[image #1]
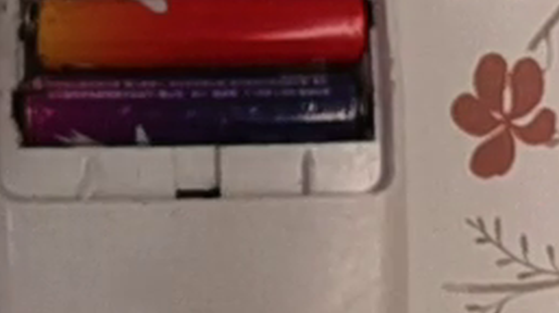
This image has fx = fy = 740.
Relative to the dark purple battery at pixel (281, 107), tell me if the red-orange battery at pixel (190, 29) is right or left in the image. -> Left.
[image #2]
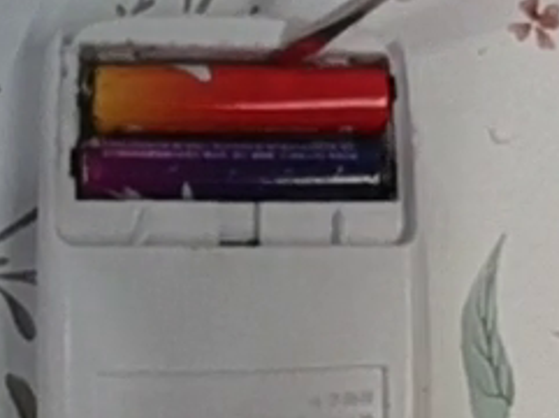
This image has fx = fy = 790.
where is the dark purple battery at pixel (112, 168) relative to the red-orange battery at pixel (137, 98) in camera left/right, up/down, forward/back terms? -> 0.3 cm to the left, then 0.9 cm down, then 0.2 cm back.
